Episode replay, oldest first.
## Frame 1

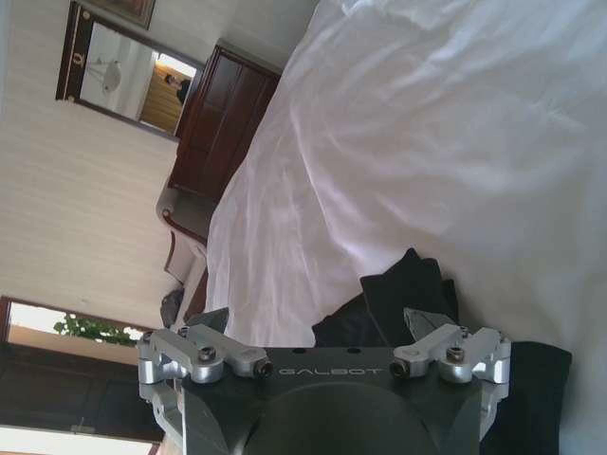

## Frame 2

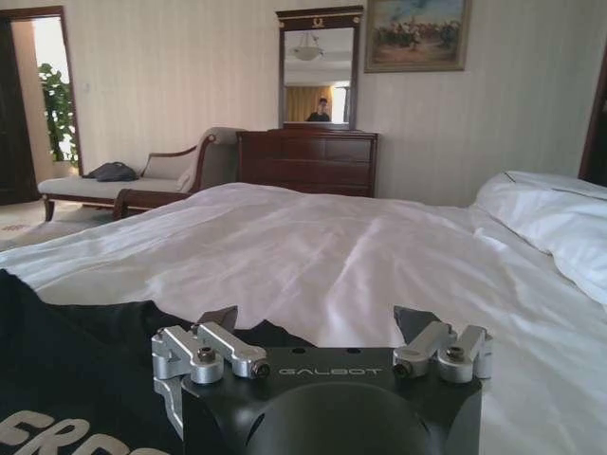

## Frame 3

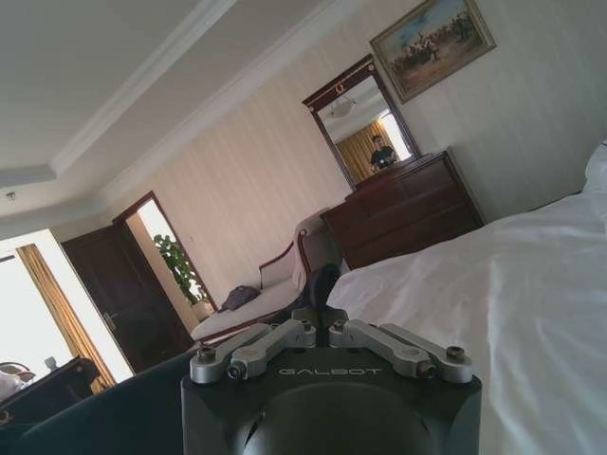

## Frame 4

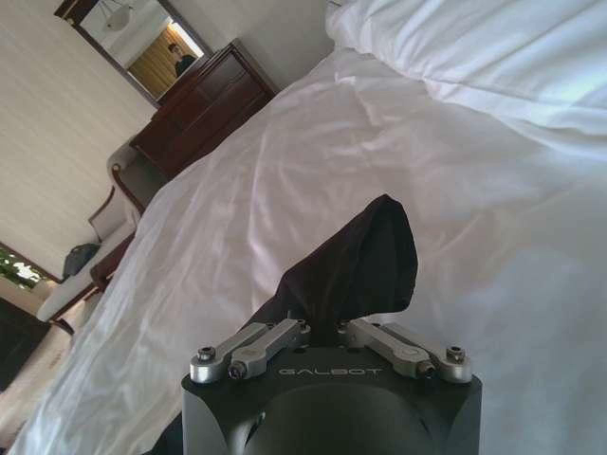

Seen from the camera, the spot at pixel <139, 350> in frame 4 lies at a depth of 0.6 m.
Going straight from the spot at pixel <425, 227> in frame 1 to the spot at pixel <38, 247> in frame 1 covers 4.2 m.
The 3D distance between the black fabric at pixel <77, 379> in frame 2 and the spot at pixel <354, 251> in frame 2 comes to 0.5 m.
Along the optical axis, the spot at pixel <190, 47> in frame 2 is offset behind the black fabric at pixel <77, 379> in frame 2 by 3.1 m.
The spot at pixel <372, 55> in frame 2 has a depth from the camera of 3.1 m.
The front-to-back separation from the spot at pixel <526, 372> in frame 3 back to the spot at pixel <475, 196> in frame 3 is 2.6 m.
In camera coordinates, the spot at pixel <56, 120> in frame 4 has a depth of 3.3 m.
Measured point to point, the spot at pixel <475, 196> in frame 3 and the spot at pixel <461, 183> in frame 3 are 0.5 m apart.
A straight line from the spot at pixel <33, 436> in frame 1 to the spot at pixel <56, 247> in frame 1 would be 2.0 m long.
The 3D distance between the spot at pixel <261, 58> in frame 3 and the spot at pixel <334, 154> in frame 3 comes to 1.2 m.
